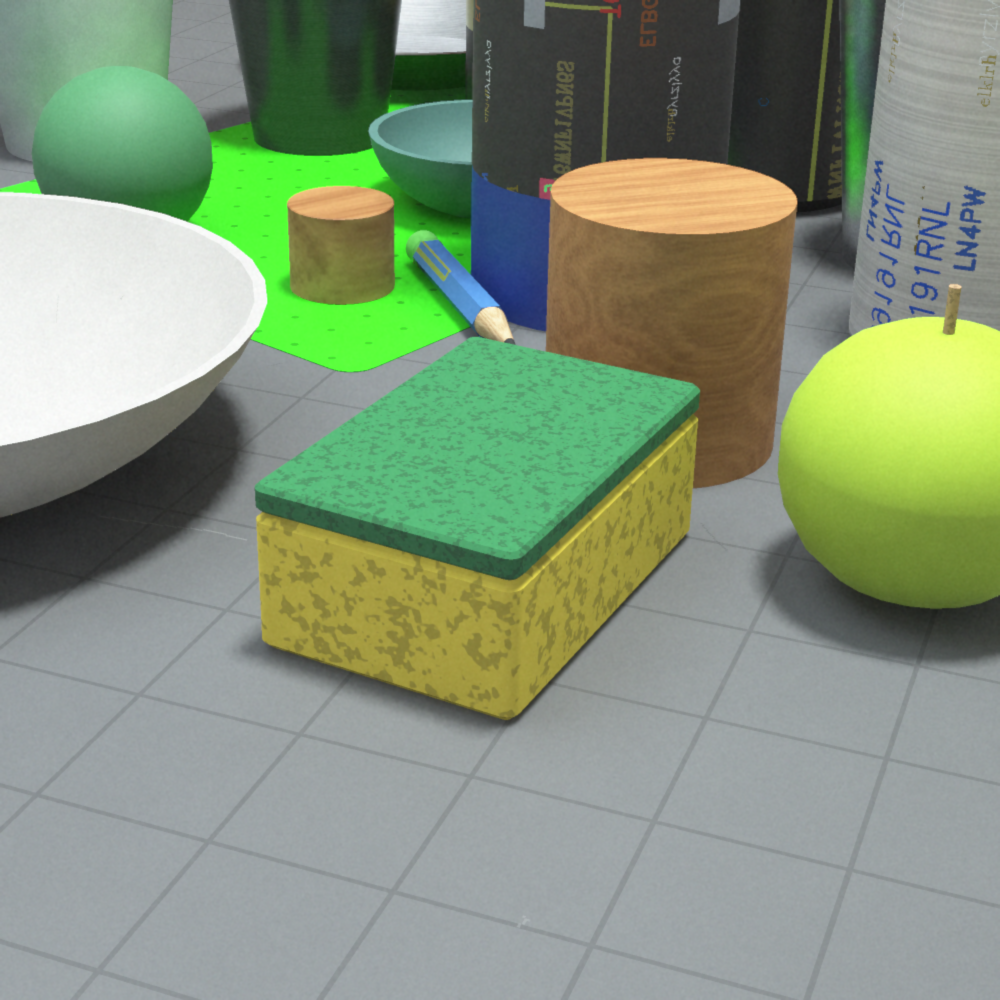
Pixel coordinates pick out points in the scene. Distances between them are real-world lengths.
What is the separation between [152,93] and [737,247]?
0.746 feet

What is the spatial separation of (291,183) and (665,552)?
298 mm

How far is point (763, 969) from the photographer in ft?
0.93

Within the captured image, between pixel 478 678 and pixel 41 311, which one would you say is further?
pixel 41 311

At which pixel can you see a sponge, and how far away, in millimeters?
(476,522), 337 millimeters

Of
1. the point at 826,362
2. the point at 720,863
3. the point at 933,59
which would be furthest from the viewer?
the point at 933,59

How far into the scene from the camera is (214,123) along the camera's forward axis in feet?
2.35

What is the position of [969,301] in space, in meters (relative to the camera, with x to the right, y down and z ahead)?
(0.125, -0.053, 0.476)

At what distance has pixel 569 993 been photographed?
279 mm

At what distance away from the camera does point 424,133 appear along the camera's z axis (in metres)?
0.64

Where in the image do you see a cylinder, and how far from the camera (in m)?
(341, 245), 0.530 m

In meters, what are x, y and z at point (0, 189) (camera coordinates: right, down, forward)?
(-0.177, -0.110, 0.633)

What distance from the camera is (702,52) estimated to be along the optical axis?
492 mm

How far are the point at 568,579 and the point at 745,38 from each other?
0.997 ft

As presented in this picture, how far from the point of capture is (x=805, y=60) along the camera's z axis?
1.951 ft

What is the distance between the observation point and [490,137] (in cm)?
51.1

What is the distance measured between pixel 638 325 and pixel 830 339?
124mm

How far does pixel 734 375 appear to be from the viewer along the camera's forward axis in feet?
1.39

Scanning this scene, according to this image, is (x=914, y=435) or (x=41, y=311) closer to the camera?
(x=914, y=435)
